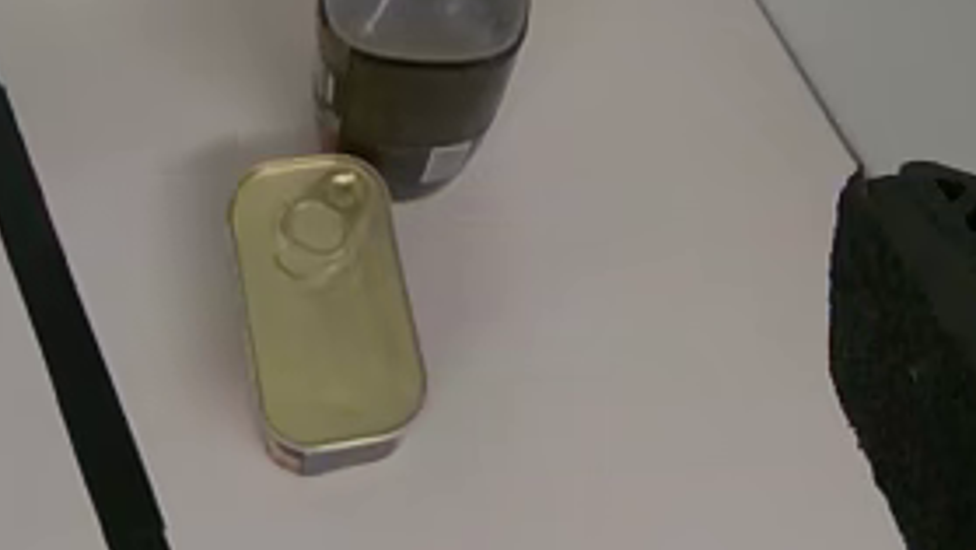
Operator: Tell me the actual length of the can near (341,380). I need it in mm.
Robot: 104 mm.
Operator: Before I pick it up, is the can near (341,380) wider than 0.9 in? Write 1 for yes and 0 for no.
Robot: 1
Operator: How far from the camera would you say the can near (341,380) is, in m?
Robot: 0.446 m.
